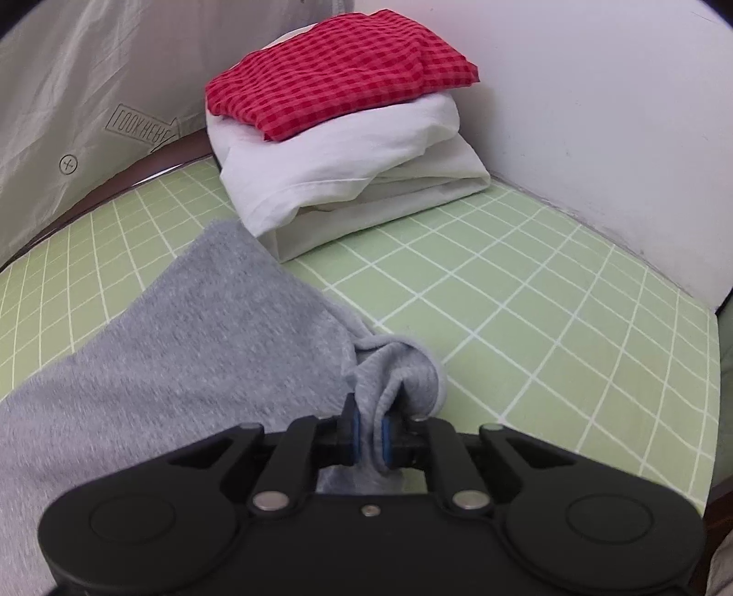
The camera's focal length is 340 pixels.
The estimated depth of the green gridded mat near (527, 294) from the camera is 9 inches.
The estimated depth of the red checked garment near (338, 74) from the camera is 10 inches.
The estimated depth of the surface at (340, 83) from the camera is 10 inches.
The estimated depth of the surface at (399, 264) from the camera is 10 inches.
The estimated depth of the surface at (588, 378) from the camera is 7 inches.
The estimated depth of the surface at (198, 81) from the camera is 14 inches.
